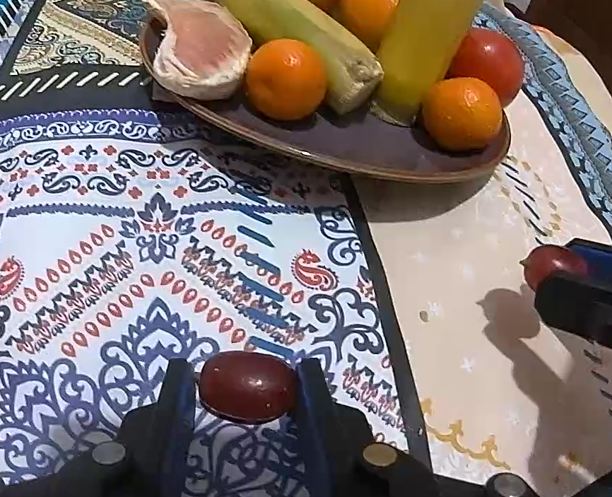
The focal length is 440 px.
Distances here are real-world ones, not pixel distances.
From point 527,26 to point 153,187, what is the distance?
1.258 feet

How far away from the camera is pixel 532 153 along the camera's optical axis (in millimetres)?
237

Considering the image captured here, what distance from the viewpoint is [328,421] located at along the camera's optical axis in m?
0.090

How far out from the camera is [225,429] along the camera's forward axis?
11.8cm

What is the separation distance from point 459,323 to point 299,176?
8.6 centimetres

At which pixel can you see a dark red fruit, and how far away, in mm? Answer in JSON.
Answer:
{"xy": [248, 386], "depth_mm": 114}

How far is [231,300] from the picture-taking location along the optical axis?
0.458 ft

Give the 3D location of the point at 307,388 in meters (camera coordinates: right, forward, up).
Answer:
(0.001, 0.103, -0.034)

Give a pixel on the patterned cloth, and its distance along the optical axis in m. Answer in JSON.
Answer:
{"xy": [119, 257], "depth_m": 0.138}

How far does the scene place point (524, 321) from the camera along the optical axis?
0.163 m

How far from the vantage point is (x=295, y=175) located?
0.177 metres

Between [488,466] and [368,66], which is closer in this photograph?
[488,466]

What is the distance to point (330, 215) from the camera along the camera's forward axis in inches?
6.66

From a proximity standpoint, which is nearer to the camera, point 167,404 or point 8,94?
point 167,404

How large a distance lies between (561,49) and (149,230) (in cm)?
41.3

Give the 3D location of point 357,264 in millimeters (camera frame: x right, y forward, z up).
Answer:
(19, 159, -6)

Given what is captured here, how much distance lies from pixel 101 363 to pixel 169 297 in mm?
31

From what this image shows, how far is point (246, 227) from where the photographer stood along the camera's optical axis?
155 millimetres

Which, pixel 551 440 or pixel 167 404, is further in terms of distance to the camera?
pixel 551 440
